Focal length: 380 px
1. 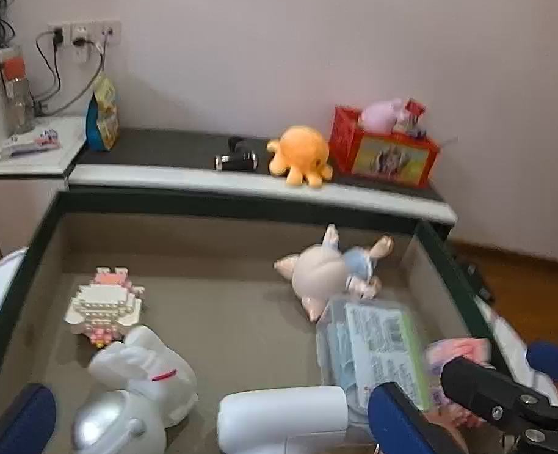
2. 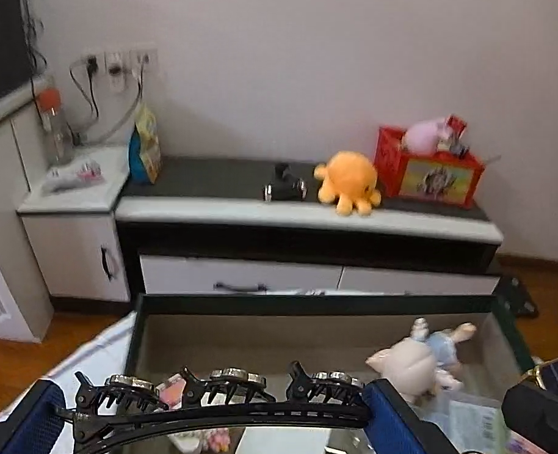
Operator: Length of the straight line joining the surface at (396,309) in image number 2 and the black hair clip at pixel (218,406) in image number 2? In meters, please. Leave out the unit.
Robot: 0.20
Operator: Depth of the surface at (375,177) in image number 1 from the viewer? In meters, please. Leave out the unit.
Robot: 1.21
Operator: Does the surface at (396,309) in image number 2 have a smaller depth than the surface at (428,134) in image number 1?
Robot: Yep.
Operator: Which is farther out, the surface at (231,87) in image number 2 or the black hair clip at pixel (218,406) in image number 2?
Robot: surface at (231,87) in image number 2
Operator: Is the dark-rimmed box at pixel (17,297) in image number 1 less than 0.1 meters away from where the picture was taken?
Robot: Nope.
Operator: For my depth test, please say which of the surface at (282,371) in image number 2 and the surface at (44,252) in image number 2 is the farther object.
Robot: surface at (44,252) in image number 2
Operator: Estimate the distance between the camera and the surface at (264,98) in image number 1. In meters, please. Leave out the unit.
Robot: 1.22
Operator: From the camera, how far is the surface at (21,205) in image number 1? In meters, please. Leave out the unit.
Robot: 0.90
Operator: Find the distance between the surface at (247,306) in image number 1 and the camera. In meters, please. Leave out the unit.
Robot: 0.25
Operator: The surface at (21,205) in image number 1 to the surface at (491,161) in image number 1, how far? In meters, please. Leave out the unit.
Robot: 1.79
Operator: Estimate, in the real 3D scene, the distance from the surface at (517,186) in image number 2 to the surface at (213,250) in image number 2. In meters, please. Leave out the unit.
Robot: 1.32
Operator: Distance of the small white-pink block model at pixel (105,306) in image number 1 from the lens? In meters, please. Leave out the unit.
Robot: 0.19
